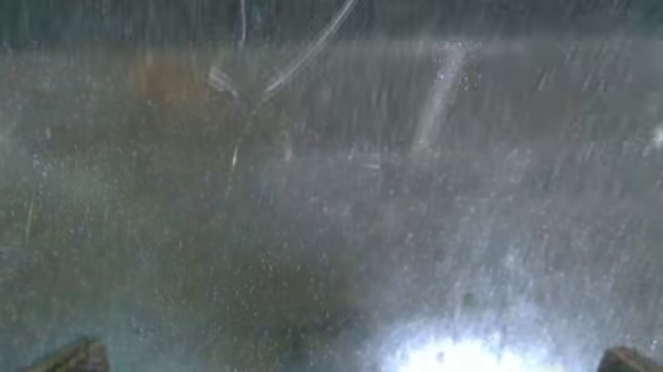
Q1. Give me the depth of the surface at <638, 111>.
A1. 325 millimetres

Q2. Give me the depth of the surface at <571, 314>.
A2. 287 millimetres

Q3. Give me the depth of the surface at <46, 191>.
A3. 308 millimetres

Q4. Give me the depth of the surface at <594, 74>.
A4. 332 millimetres

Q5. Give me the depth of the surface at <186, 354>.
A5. 280 millimetres

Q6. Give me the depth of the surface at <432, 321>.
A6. 286 millimetres

